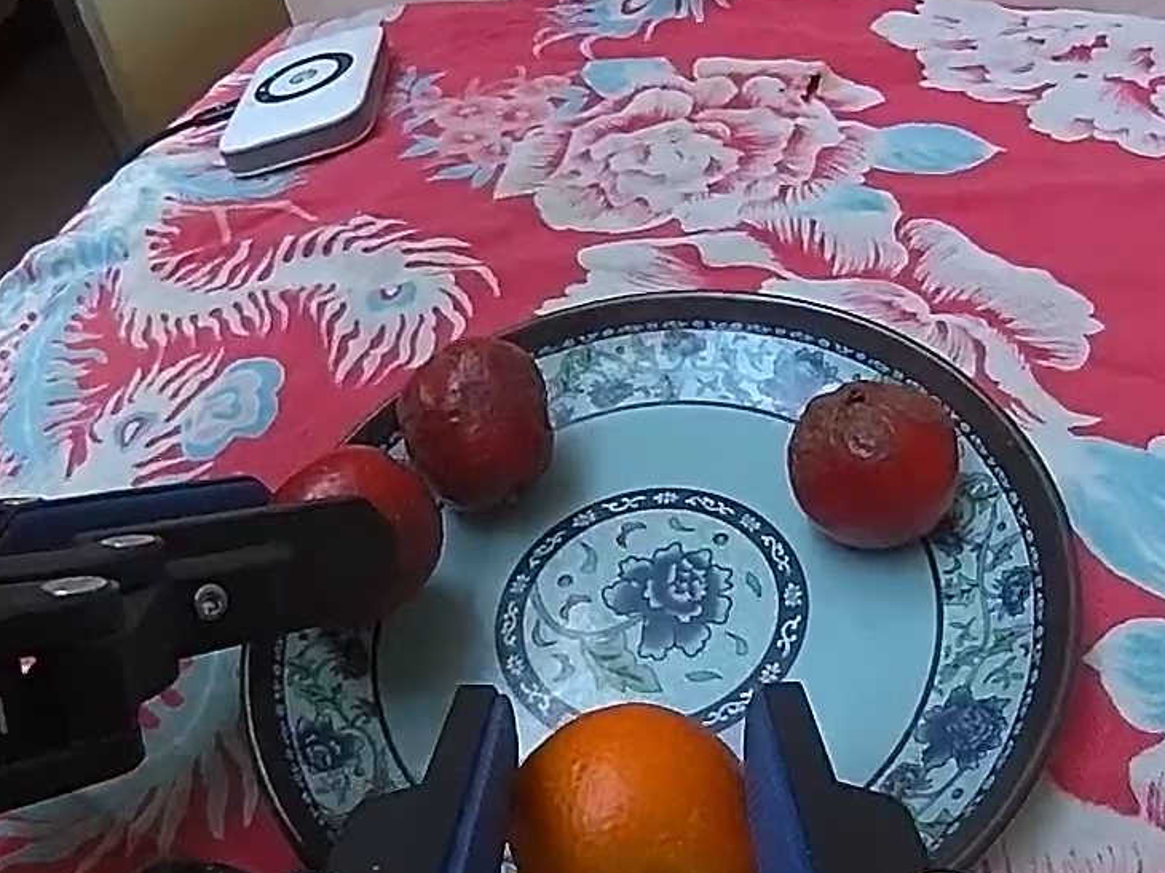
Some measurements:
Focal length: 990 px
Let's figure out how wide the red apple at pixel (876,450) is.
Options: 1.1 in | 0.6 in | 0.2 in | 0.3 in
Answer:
1.1 in
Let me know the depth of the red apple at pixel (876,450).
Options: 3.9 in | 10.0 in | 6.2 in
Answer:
6.2 in
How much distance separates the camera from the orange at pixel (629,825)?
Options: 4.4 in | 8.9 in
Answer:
4.4 in
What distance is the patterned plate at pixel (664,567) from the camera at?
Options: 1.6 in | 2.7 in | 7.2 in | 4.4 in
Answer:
7.2 in
